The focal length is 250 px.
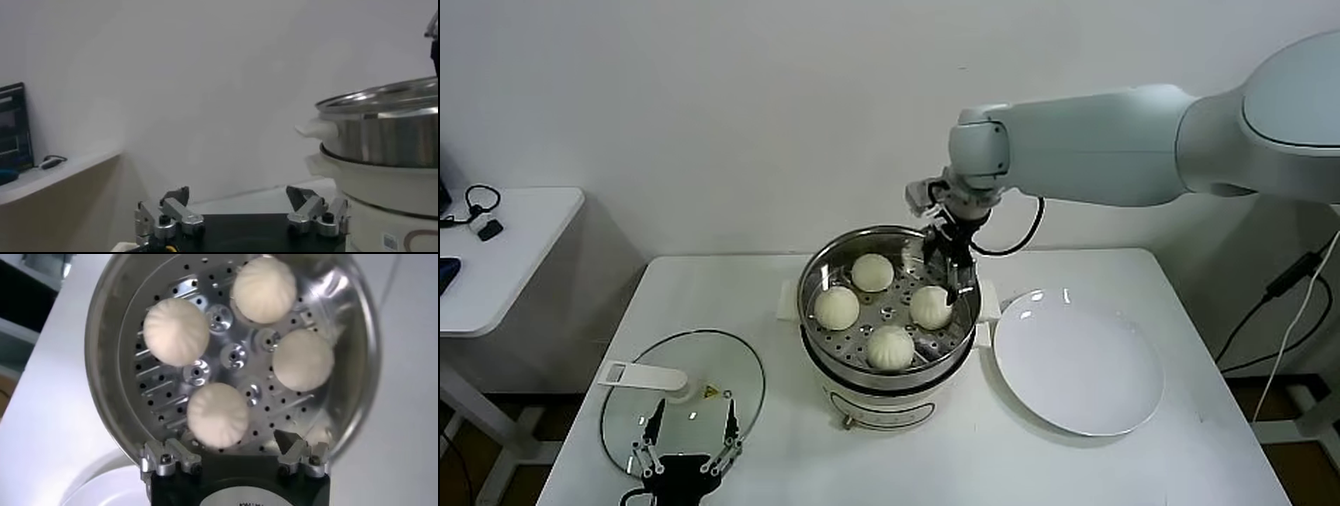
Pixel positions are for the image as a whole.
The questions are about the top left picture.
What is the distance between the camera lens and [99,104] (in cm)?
69.2

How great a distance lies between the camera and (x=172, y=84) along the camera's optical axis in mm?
669

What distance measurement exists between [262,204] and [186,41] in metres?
0.463

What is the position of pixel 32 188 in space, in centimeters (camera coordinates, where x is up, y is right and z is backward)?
(-10.5, -31.5, -41.7)

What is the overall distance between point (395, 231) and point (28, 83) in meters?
0.895

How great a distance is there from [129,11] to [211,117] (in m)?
0.356

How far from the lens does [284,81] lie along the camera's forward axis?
25.32 inches

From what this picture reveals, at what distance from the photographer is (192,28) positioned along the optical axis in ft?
2.134

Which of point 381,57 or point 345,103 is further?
point 381,57

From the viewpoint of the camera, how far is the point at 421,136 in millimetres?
237

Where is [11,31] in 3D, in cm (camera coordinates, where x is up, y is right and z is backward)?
(26.2, -57.6, -69.8)

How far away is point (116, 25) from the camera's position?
66.8 cm

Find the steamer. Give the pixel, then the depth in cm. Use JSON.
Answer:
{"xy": [395, 143], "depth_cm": 25.5}

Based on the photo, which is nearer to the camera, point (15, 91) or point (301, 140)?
point (301, 140)

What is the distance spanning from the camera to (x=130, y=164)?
2.299ft

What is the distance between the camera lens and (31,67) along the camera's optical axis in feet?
2.300

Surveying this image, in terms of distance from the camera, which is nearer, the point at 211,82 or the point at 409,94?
the point at 409,94

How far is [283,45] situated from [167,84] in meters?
0.321
